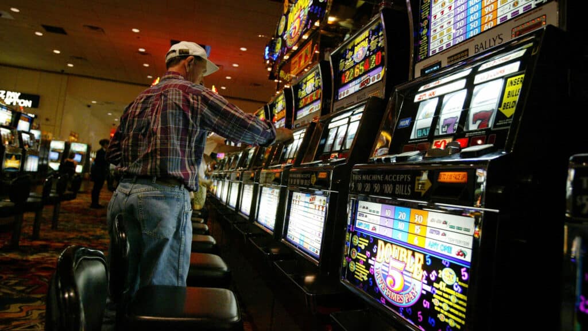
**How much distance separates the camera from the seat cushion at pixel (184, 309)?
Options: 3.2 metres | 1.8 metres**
1.8 metres

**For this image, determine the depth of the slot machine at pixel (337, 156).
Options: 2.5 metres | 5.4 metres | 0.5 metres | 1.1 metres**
2.5 metres

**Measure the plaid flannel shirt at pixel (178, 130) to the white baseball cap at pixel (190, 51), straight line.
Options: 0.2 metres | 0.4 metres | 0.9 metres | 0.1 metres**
0.4 metres

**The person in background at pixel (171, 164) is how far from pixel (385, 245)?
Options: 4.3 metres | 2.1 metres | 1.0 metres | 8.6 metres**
1.0 metres

